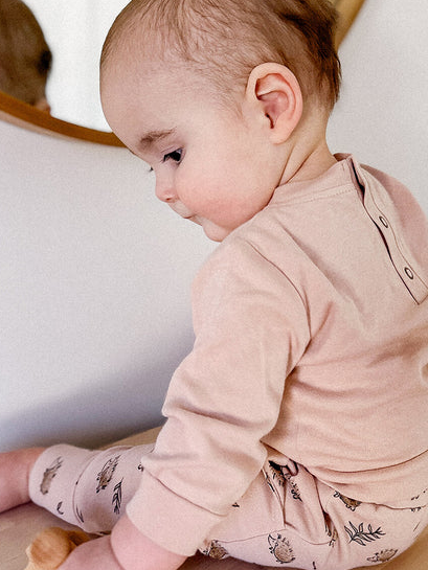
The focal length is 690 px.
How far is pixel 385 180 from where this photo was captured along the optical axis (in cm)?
73

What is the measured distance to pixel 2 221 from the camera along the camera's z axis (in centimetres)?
70

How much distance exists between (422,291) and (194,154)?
0.81 feet

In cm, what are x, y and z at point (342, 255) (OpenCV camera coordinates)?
(11, -2, 57)

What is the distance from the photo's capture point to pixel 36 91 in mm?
663

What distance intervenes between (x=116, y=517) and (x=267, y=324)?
0.83 feet

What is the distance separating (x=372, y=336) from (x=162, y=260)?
0.34 metres

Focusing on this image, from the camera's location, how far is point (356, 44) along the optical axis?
96cm

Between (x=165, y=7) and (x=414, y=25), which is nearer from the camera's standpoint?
(x=165, y=7)

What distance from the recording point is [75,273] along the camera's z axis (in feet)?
2.51

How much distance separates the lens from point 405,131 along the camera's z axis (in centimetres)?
108

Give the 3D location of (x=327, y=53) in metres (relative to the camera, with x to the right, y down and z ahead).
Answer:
(0.10, -0.20, 0.60)

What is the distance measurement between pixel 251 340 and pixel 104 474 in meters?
0.24

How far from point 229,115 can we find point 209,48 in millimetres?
52

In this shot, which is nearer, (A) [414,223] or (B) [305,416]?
(B) [305,416]

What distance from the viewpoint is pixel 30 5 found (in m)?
0.64

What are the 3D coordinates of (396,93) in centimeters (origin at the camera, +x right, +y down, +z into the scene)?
(28, -29, 104)

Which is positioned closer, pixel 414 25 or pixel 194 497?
pixel 194 497

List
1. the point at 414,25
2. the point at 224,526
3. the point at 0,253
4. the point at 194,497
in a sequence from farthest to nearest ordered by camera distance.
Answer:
the point at 414,25, the point at 0,253, the point at 224,526, the point at 194,497

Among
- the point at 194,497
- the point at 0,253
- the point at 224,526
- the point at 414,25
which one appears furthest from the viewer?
the point at 414,25

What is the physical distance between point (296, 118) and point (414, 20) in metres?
0.58

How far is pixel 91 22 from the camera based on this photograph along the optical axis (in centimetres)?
67

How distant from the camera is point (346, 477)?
60cm
